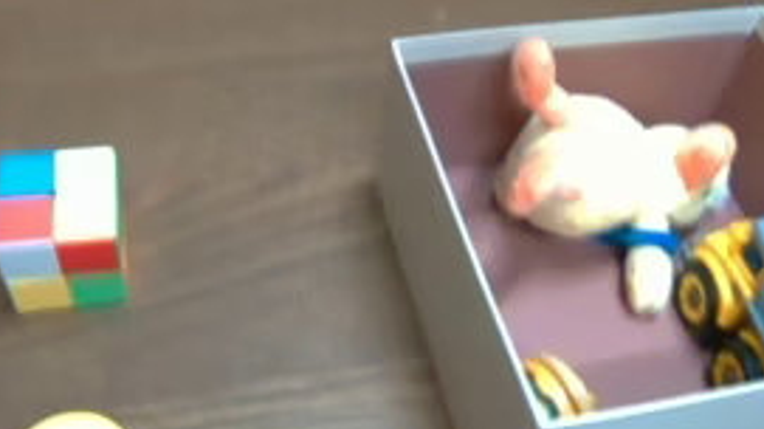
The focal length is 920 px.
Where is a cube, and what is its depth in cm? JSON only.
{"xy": [54, 221], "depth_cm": 37.3}
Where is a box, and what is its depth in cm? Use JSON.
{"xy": [517, 289], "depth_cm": 43.7}
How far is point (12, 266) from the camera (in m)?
0.374
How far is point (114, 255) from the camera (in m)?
0.381
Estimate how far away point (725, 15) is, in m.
0.438
